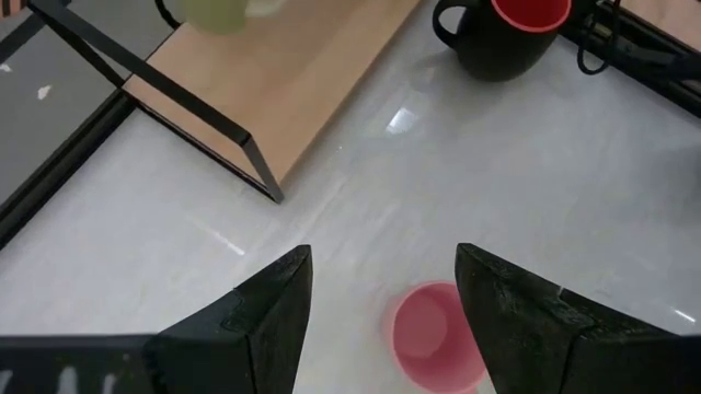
[request] Which object has less sideways clearance from the picture's right border, the mug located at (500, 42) or the thin black bar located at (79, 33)?
[reply] the mug
[request] If crop_x is updated from the mug's center x to the thin black bar's center x, does the crop move toward the left or right?
[reply] left
[request] Would it be a mistake to say the mug is farther from the camera than the thin black bar?
[reply] no
